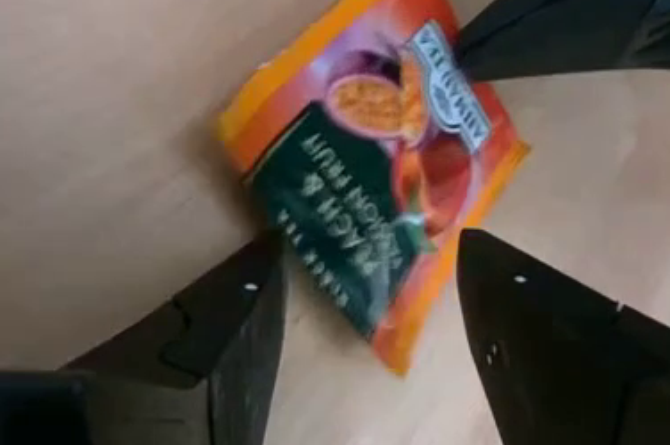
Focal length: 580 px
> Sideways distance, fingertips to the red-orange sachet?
right by 0.5 cm
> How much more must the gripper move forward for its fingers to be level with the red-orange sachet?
1.6 cm
